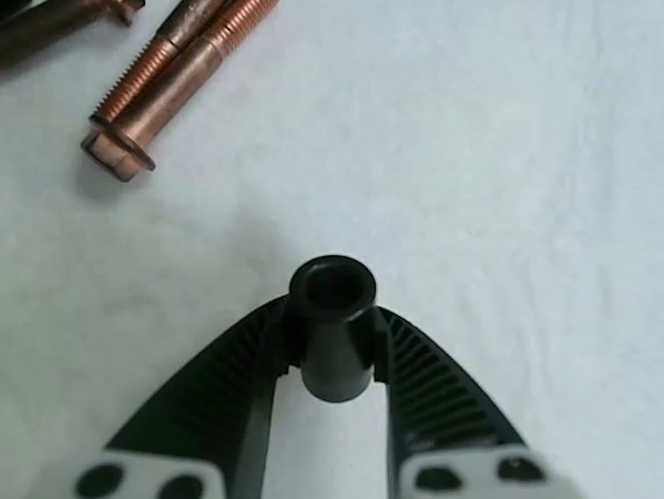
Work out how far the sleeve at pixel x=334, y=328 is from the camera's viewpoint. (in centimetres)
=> roughly 10.8 cm
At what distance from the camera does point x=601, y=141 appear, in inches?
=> roughly 6.1 in
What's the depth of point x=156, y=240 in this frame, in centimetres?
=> roughly 14.5 cm
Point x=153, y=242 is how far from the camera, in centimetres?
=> roughly 14.5 cm
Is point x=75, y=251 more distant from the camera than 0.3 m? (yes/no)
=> no
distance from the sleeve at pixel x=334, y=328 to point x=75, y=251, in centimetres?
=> roughly 8.2 cm
